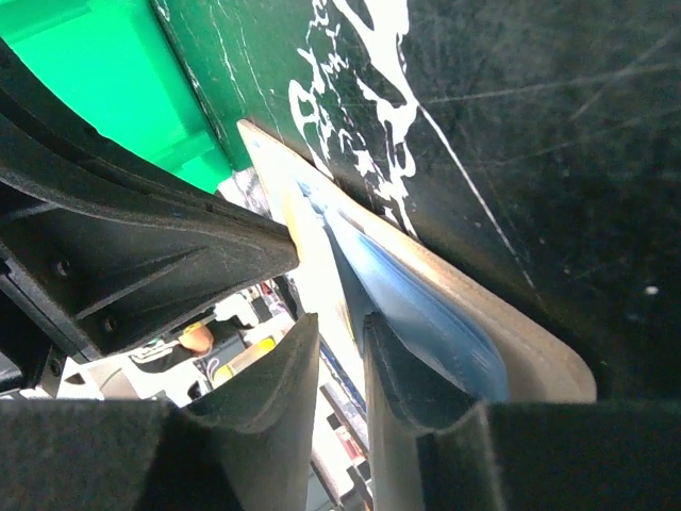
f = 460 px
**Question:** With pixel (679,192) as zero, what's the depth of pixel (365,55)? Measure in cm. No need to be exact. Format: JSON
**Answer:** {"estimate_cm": 3}

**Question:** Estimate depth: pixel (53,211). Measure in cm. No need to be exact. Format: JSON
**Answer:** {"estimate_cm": 14}

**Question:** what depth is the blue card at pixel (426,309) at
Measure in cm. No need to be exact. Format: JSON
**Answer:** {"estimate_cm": 10}

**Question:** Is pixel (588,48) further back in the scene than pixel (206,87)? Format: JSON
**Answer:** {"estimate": false}

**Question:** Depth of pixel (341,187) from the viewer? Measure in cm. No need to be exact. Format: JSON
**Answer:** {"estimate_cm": 12}

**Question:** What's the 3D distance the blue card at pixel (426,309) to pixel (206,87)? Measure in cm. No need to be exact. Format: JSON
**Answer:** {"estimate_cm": 17}

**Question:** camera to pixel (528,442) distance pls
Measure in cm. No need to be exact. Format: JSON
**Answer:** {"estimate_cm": 3}

